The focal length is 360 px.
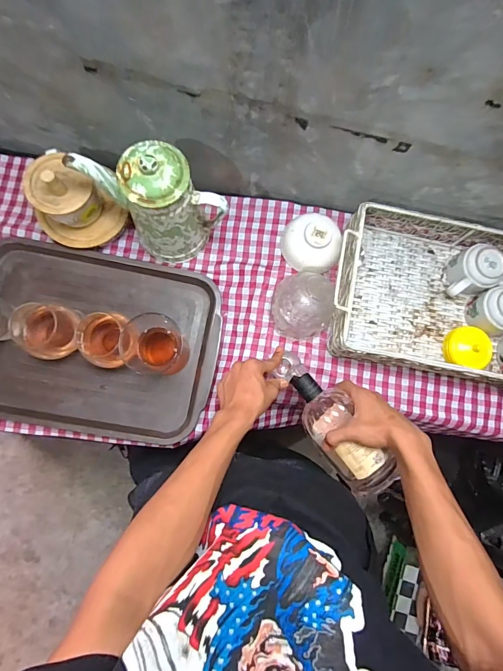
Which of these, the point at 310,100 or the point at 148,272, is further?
the point at 148,272

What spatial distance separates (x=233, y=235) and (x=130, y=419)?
1.237 feet

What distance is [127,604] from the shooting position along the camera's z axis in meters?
0.283

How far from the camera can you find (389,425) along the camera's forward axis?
471 millimetres

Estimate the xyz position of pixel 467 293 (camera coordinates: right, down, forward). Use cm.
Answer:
(40.6, -7.9, 65.6)

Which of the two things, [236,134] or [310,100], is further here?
[236,134]

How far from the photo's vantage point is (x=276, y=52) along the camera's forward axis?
384 mm

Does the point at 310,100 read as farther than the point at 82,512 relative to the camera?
No

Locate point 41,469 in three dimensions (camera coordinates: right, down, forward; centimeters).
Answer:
(-69.2, 44.2, 121.6)

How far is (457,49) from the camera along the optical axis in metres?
0.340

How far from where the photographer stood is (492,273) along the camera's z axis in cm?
59.9

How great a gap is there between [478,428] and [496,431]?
36mm

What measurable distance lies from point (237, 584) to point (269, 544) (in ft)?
0.166

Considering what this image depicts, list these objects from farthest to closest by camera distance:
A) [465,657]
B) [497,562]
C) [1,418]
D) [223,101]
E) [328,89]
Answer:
[497,562] > [1,418] > [223,101] > [328,89] > [465,657]

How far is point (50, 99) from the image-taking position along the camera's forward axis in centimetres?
52.9

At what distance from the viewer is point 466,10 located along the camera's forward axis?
0.305 meters

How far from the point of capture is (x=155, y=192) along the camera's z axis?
0.479 meters

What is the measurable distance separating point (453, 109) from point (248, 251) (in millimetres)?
371

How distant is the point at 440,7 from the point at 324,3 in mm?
103

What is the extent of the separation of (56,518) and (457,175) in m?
1.432

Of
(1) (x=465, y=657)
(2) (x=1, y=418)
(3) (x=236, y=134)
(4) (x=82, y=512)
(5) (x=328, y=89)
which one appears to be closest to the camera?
(1) (x=465, y=657)

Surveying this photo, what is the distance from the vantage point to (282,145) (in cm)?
52.6

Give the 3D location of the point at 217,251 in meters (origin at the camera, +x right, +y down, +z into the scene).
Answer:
(-0.063, -0.158, 0.673)
